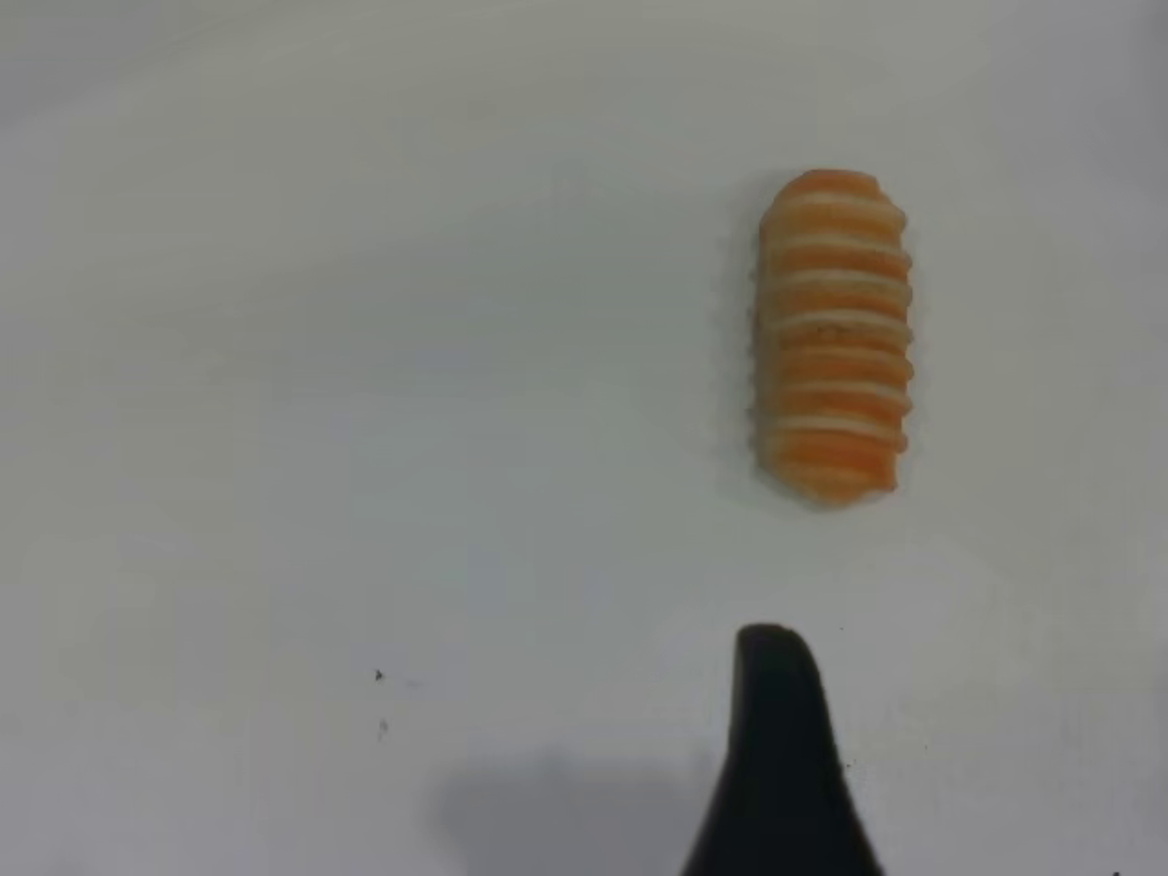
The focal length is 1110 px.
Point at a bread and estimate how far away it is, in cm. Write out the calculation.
Pixel: (833, 373)
Edges: (833, 170), (833, 502)
Apparent size = 502 - 170 = 332 px
Actual size ≈ 14.9 cm
Depth = focal length × actual size / apparent size = 1110 × 14.9 / 332 = 49.8 cm
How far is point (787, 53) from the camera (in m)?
0.551
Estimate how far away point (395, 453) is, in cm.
49.1
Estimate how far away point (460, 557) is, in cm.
47.7
